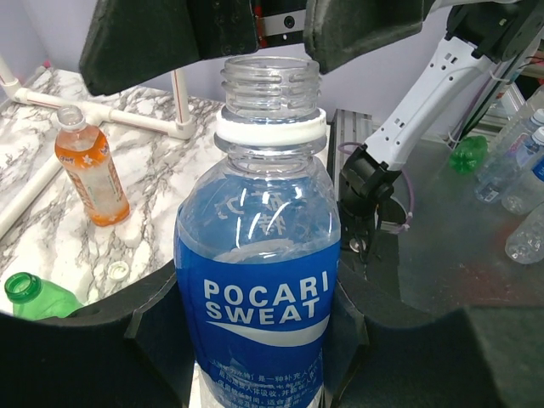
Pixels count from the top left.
**Measured side to side, is the green bottle near [469, 155] larger than 3.5 cm? Reply YES or NO.**
YES

**Jaw opening for the orange bottle near [82, 149]? Tell me briefly.**
Close to 6.3 cm.

